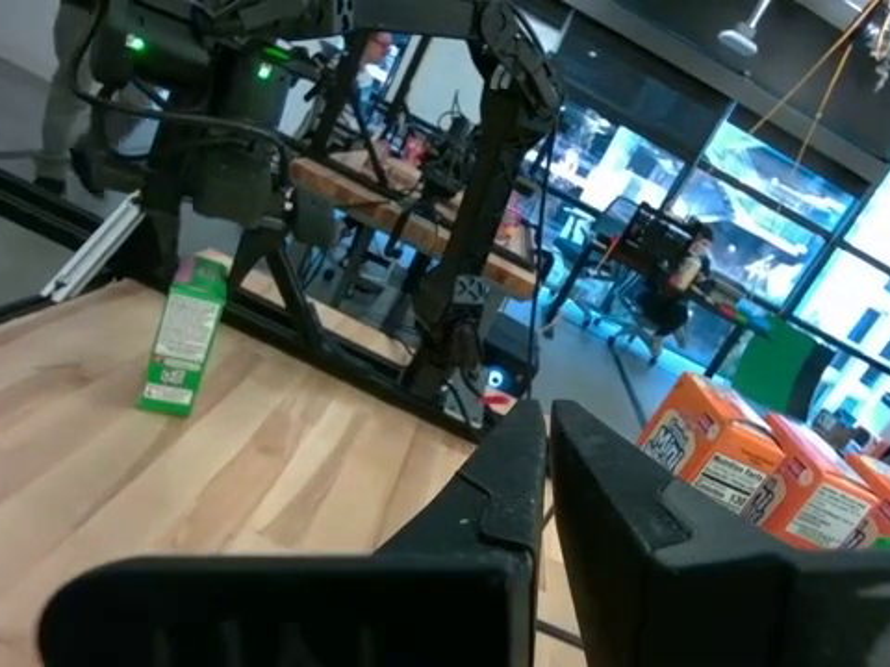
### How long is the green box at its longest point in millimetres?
137mm.

